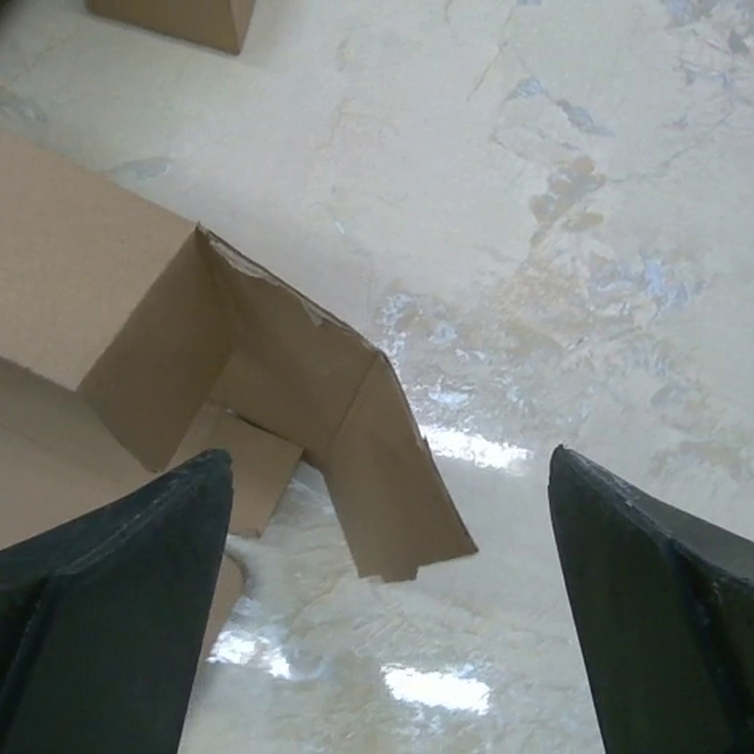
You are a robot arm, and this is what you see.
hey, quick one: which side does the cardboard seen at x=216, y=21 need to scoot toward to be centred horizontally in the picture?
Answer: right
In the image, is the box seen at x=72, y=337 up or down from the cardboard seen at x=216, y=21?
Answer: down
Would carrying the cardboard seen at x=216, y=21 to the box seen at x=72, y=337 move it farther from the camera or closer to the camera?
Answer: closer
which way would the box seen at x=72, y=337 have to go, left or right, to be in the middle of the frame horizontally?
Answer: right
